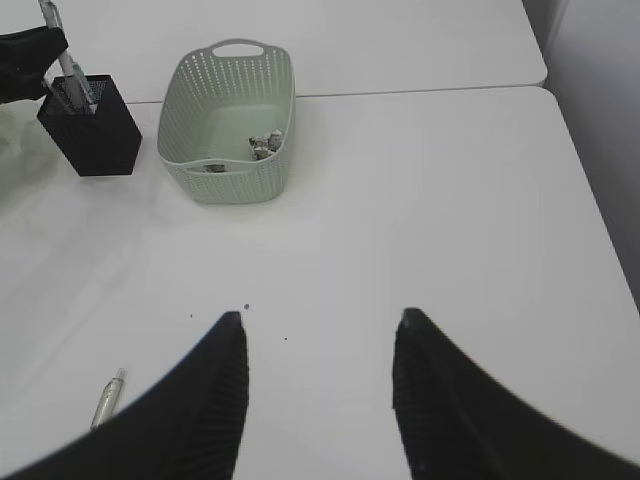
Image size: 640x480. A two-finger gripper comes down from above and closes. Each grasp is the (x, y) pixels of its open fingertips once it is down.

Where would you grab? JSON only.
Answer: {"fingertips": [[279, 118], [311, 114]]}

